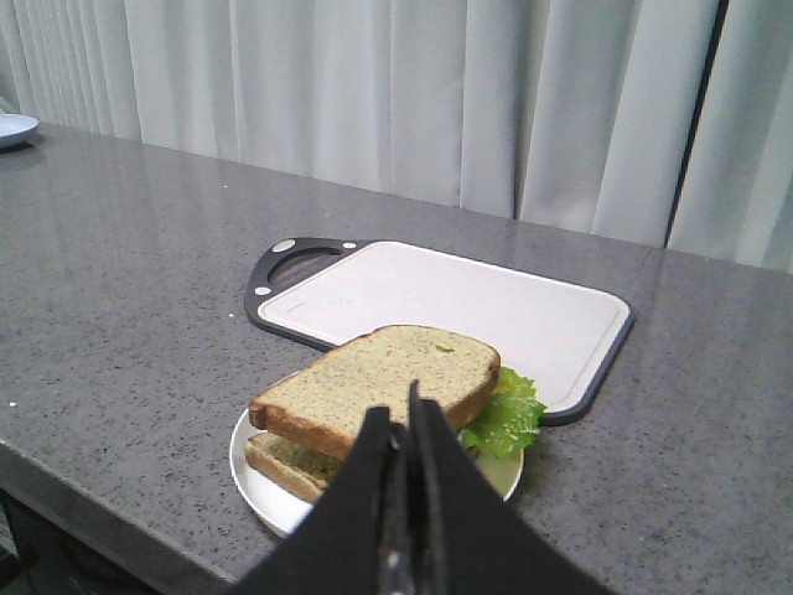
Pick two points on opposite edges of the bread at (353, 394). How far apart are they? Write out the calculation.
Real size ≈ 15.9 cm
Edge pixels: (251, 420), (500, 358)
Size in pixels = √((500 - 251)² + (420 - 358)²) = 257 px
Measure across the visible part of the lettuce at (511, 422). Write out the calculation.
Real size ≈ 3.6 cm
Edge pixels: (485, 405), (535, 438)
Size in pixels = √((535 - 485)² + (438 - 405)²) = 60 px
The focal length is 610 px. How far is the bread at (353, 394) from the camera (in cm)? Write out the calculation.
Distance from the camera = focal length · real size / size in pixels = 610 · 15.9 / 257 = 37.7 cm
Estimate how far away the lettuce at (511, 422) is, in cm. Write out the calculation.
Distance from the camera = focal length · real size / size in pixels = 610 · 3.6 / 60 = 36.6 cm
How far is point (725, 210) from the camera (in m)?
0.718
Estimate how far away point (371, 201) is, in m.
0.900
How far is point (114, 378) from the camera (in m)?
0.478
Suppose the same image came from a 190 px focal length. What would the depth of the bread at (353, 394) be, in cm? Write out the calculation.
Distance from the camera = focal length · real size / size in pixels = 190 · 15.9 / 257 = 11.8 cm
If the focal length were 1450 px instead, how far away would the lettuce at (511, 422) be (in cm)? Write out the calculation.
Distance from the camera = focal length · real size / size in pixels = 1450 · 3.6 / 60 = 87.0 cm
